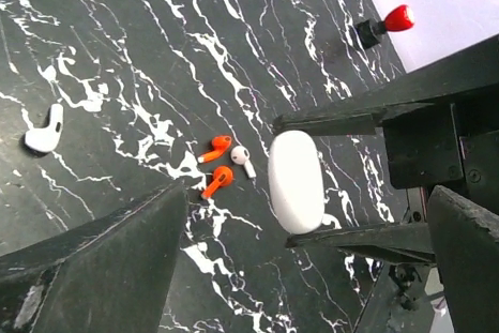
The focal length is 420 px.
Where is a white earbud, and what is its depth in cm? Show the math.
Location: (42, 139)
Edges: (32, 149), (63, 116)
Apparent span = √((63 - 32)² + (149 - 116)²) = 45 px
Physical span ≈ 2.5 cm
Distance = focal length · physical span / apparent span = 420 · 2.5 / 45 = 23.3 cm
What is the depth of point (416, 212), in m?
0.24
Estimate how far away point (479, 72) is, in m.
0.19
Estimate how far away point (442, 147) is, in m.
0.22
